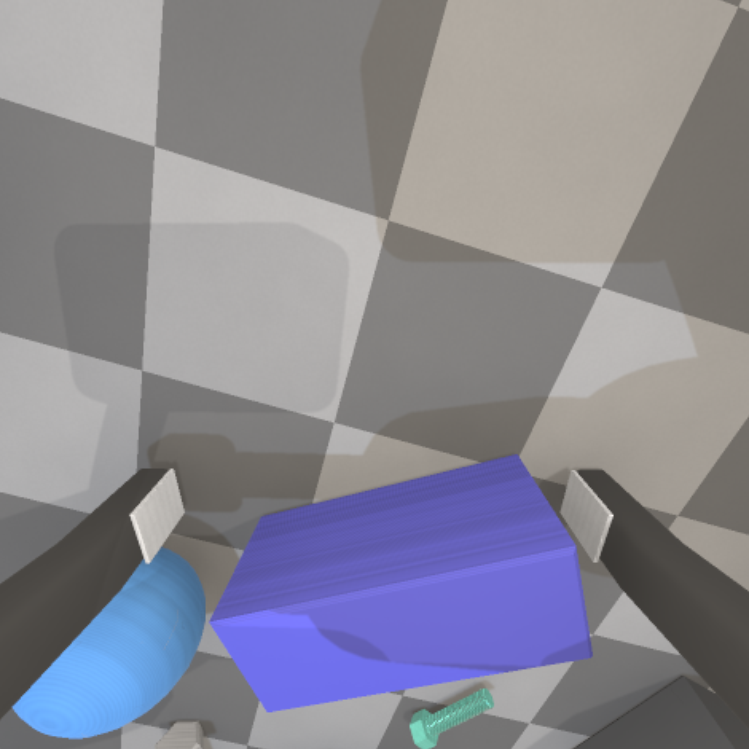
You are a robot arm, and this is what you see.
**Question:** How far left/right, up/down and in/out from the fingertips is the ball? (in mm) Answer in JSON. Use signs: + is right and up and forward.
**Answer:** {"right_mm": -56, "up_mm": -21, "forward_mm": -30}

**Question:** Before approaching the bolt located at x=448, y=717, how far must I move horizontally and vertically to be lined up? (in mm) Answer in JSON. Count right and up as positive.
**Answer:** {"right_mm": 26, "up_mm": -94}

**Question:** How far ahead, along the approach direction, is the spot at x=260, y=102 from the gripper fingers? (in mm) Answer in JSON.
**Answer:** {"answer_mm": 8}

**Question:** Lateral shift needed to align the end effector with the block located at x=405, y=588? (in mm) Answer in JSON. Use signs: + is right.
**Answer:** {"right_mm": 6}

